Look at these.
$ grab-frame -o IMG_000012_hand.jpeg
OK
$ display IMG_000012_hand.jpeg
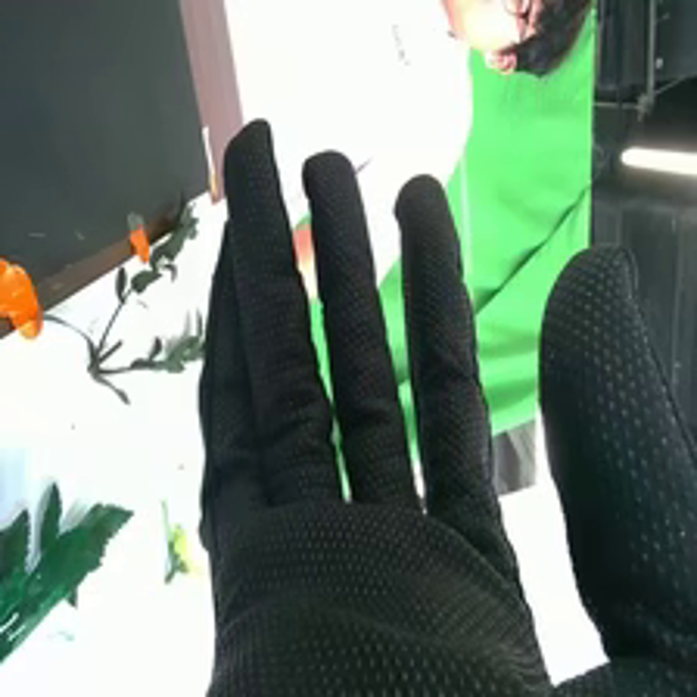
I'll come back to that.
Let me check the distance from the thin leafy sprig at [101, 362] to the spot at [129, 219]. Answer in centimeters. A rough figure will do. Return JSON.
{"value_cm": 6}
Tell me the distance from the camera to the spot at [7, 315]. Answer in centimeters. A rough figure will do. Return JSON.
{"value_cm": 14}
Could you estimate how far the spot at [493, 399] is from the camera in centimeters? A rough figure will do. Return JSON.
{"value_cm": 136}
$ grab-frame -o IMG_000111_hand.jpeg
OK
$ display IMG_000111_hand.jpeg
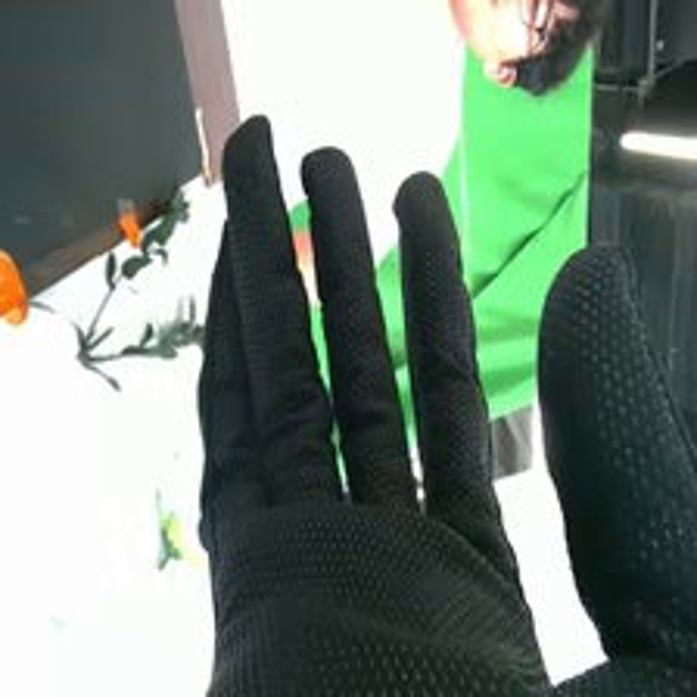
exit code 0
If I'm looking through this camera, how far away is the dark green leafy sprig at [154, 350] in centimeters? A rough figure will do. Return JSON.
{"value_cm": 22}
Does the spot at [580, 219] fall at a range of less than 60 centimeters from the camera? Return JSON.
{"value": false}
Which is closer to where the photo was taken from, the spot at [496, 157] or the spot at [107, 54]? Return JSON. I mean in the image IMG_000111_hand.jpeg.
{"value": "spot at [107, 54]"}
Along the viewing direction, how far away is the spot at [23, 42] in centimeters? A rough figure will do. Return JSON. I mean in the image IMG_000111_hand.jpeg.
{"value_cm": 16}
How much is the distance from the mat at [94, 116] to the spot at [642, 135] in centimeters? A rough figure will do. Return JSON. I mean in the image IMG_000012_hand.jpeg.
{"value_cm": 210}
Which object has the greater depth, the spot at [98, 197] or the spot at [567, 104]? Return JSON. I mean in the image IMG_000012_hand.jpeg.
{"value": "spot at [567, 104]"}
